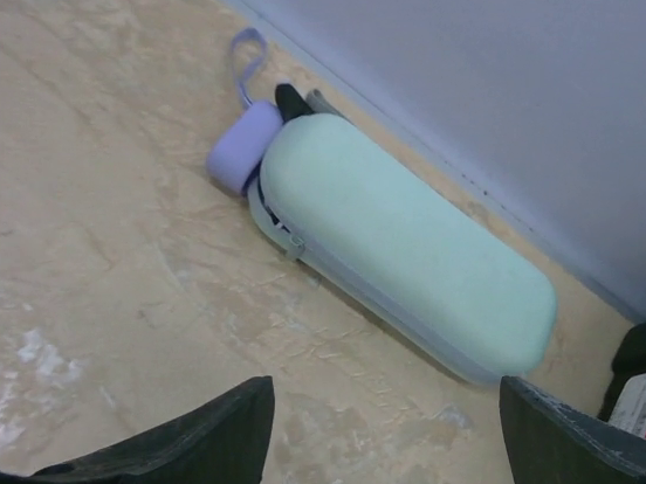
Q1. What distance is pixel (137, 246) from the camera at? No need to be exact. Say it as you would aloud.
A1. eleven inches

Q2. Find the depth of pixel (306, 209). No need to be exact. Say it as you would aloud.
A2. ten inches

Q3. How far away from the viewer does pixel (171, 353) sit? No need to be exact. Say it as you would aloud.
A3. ten inches

